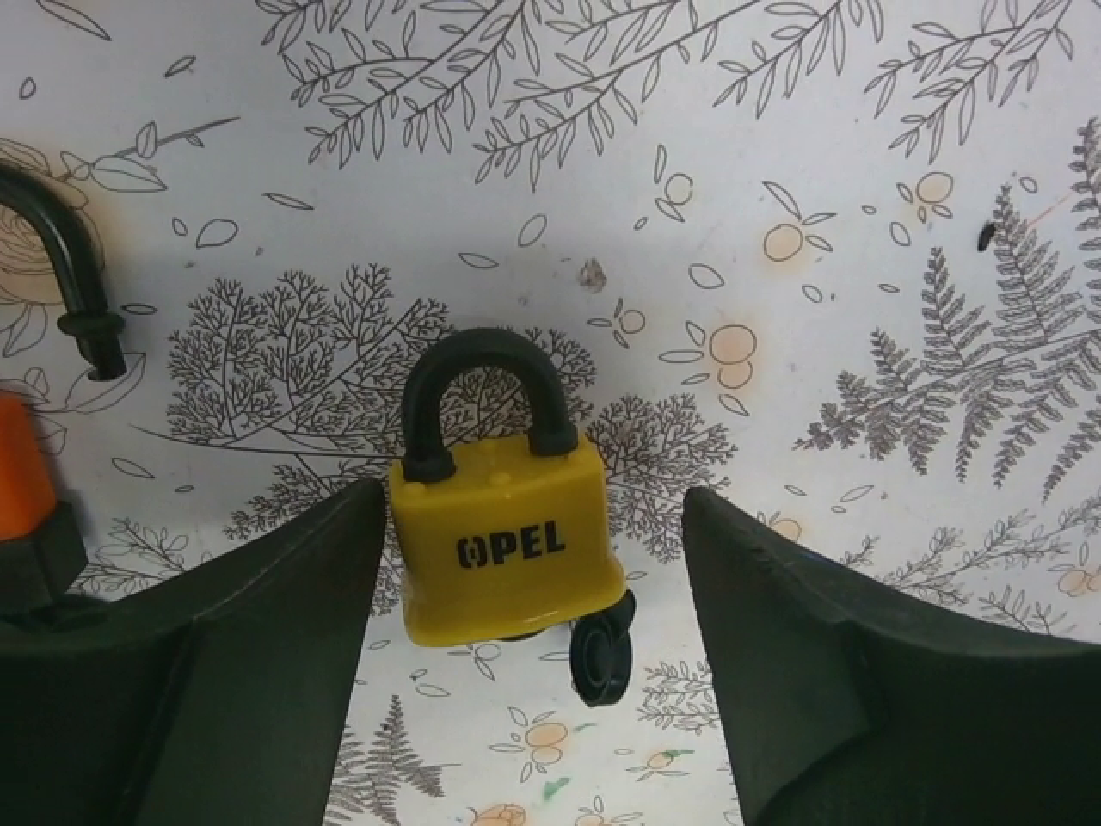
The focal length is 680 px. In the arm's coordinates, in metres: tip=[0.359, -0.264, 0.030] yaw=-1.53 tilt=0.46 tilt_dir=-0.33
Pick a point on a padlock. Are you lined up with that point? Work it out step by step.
Padlock: pixel (499, 517)
Spot straight below the gripper: (530, 500)
Gap right in the picture ≈ -0.009 m
Gap up in the picture ≈ 0.006 m (measured in the arm's xy plane; from this camera angle, the point appears below the landing spot)
Picture right, in the arm's axes = (cos(yaw), sin(yaw)) = (cos(-1.53), sin(-1.53)) = (0.041, -0.999)
Picture up, in the arm's axes = (-sin(yaw), cos(yaw)) = (0.999, 0.041)
Move = gap right × picture right + gap up × picture up = -0.009 × (0.041, -0.999) + 0.006 × (0.999, 0.041) = (0.006, 0.009) m
Target = tip + move = (0.359, -0.264) + (0.006, 0.009) = (0.365, -0.255) m
Distance to move = √(0.006² + 0.009²) = 0.011 m
Lined up (within 0.02 m)? 0.011 < 0.02, so yes
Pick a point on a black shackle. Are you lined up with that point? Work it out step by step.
Black shackle: pixel (465, 351)
Spot straight below the gripper: (530, 500)
Gap right in the picture ≈ -0.014 m
Gap up in the picture ≈ 0.037 m
Picture right, in the arm's axes = (cos(yaw), sin(yaw)) = (cos(-1.53), sin(-1.53)) = (0.041, -0.999)
Picture up, in the arm's axes = (-sin(yaw), cos(yaw)) = (0.999, 0.041)
Move = gap right × picture right + gap up × picture up = -0.014 × (0.041, -0.999) + 0.037 × (0.999, 0.041) = (0.036, 0.016) m
Target = tip + move = (0.359, -0.264) + (0.036, 0.016) = (0.395, -0.248) m
Distance to move = √(0.036² + 0.016²) = 0.039 m
Lined up (within 0.02 m)? 0.039 ≥ 0.02, so no
